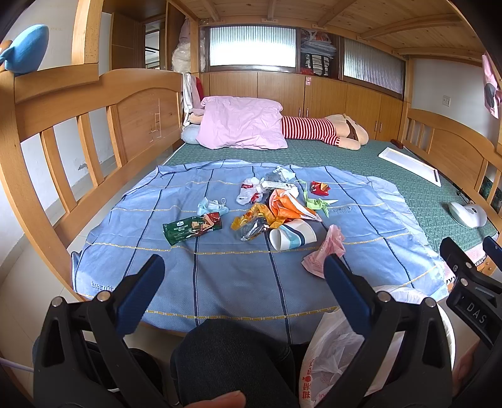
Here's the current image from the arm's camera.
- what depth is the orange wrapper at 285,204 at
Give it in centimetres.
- Around 43.7 centimetres
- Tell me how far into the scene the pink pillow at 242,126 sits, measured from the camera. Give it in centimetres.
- Around 100.9 centimetres
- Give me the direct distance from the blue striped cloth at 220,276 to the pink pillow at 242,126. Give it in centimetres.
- Around 86.2 centimetres
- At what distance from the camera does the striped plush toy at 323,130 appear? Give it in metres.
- Around 1.143 metres
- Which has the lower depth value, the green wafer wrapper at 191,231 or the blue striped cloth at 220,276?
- The blue striped cloth
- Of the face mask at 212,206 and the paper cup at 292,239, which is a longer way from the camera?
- The face mask
